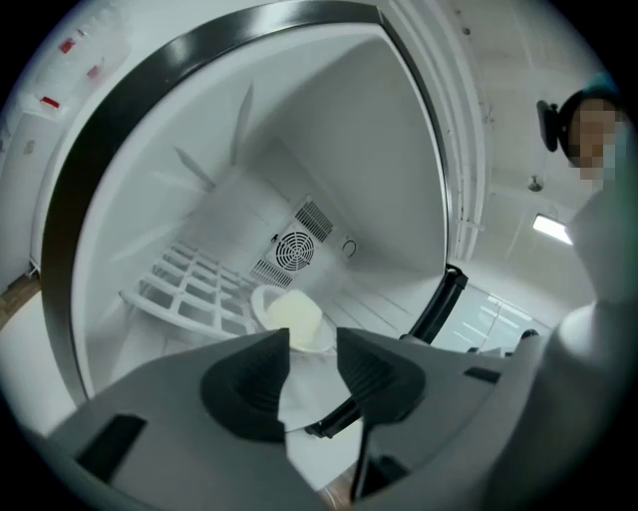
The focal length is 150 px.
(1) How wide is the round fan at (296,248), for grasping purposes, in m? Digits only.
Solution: 0.077
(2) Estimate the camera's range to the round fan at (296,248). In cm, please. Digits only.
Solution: 28.6
